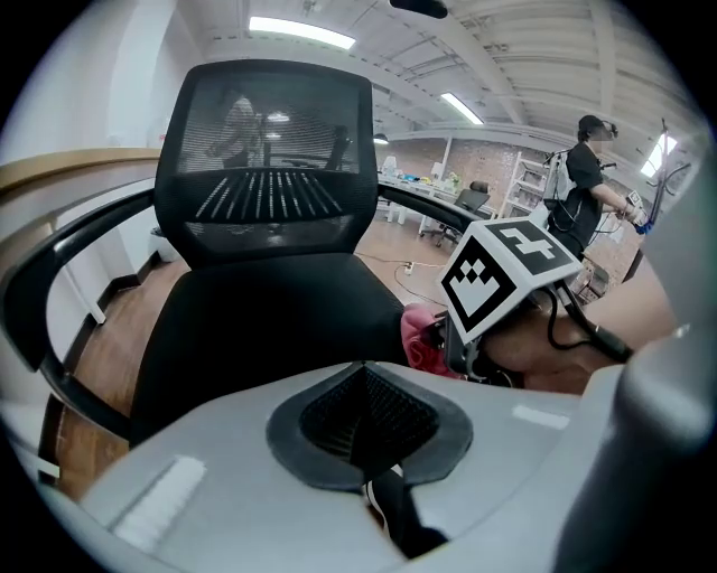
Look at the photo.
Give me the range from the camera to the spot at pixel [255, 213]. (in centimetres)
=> 32.3
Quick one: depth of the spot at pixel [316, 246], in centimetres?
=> 45.3
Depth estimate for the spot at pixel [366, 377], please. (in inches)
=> 3.8
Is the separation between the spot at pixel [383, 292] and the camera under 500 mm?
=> yes
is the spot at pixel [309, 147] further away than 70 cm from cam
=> no
